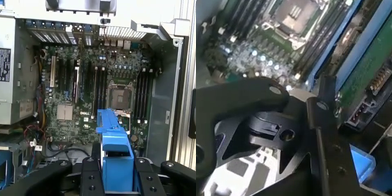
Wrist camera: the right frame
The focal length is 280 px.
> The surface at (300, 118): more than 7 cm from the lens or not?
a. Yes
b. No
a.
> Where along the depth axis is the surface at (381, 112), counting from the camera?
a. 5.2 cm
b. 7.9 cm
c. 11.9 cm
c.
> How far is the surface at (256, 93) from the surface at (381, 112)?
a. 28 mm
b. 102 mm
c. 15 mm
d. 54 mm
d.
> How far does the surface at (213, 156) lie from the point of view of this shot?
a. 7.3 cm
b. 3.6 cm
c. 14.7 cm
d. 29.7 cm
a.
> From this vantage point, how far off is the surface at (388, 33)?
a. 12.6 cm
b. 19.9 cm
a.
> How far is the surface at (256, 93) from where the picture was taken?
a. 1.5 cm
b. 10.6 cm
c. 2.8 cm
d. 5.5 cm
b.
